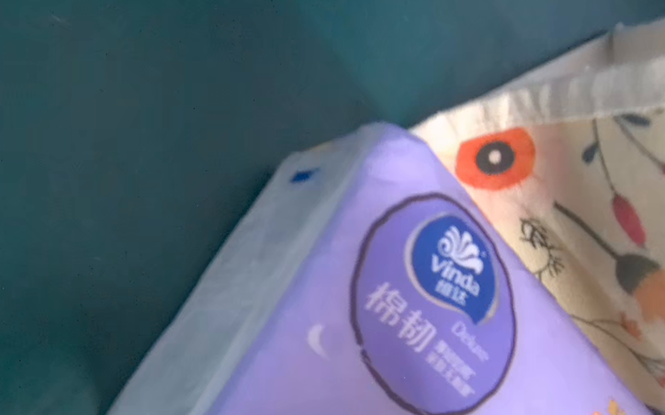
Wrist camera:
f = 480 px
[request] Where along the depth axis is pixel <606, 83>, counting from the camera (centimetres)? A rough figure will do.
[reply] 14 cm
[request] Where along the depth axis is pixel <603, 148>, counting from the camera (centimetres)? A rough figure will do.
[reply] 14 cm
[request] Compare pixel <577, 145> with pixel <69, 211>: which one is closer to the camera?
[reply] pixel <69, 211>
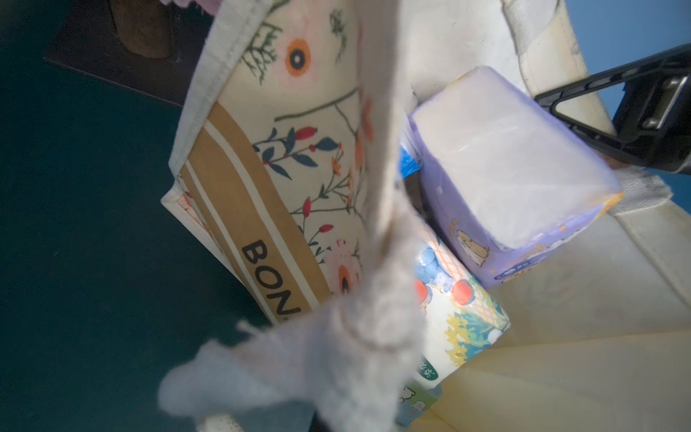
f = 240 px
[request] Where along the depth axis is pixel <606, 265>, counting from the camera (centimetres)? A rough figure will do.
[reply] 18 cm
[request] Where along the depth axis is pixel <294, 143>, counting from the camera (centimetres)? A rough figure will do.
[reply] 11 cm
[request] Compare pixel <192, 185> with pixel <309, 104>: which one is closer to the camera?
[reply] pixel <309, 104>
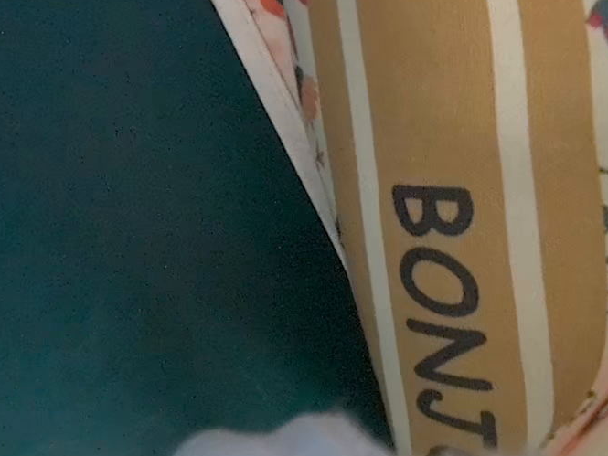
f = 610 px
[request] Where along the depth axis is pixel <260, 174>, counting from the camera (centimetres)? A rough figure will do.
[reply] 25 cm
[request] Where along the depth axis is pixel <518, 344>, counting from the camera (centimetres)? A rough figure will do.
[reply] 16 cm
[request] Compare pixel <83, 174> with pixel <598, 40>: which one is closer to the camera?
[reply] pixel <598, 40>
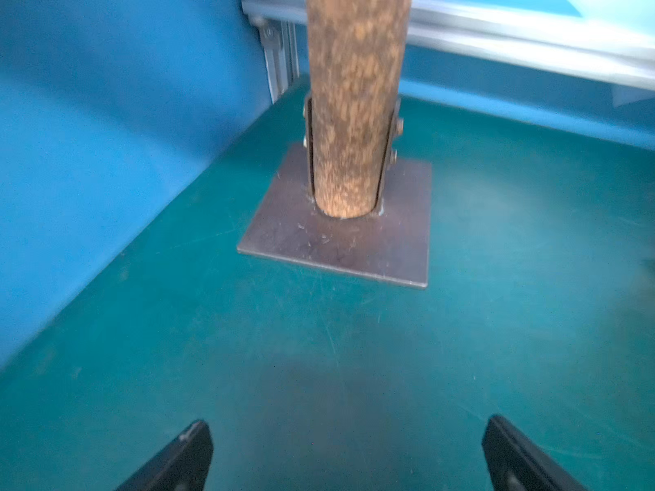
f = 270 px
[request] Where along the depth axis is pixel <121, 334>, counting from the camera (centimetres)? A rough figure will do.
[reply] 18 cm
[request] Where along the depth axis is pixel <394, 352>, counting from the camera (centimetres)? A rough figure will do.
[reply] 16 cm
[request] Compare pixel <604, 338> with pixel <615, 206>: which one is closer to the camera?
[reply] pixel <604, 338>
